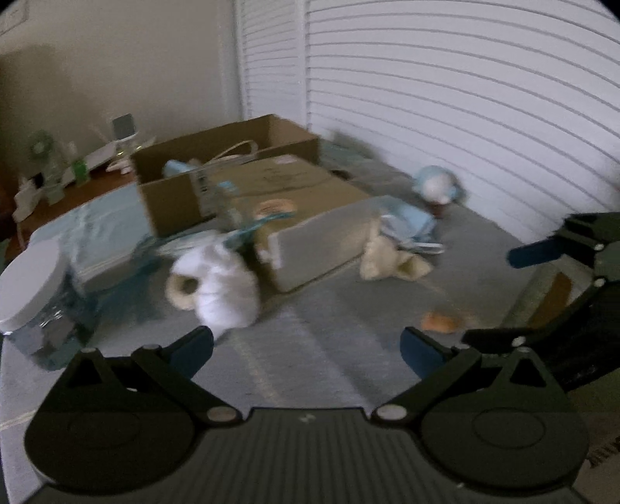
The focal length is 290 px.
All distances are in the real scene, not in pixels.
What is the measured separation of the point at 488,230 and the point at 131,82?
3.343 ft

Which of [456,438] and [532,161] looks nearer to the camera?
[456,438]

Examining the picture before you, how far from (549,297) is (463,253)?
0.338 ft

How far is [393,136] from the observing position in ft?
1.310

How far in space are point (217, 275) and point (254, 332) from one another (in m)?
0.049

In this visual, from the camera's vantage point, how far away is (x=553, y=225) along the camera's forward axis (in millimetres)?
234

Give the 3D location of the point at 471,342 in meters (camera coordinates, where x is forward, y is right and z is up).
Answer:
(0.153, 0.102, -0.052)

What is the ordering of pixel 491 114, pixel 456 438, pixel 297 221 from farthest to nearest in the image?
1. pixel 491 114
2. pixel 297 221
3. pixel 456 438

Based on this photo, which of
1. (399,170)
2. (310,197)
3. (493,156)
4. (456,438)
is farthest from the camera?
(399,170)

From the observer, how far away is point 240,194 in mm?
230

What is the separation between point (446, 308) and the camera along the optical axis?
207mm

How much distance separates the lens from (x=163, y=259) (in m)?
0.261

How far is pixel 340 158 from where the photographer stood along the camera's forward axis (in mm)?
426

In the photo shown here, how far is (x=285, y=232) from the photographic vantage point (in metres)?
0.192

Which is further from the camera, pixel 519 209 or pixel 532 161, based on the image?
pixel 519 209

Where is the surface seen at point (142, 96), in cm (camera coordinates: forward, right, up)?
(72.2, -54.3, 53.1)

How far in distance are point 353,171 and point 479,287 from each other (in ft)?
0.766

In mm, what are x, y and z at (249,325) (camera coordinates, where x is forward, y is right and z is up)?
(199, -41, -47)

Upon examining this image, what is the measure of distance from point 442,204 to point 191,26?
0.956 m

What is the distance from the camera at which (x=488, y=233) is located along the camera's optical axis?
27.9 cm

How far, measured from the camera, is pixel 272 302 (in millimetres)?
218

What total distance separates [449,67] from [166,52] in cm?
87.4

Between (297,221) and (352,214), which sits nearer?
(297,221)
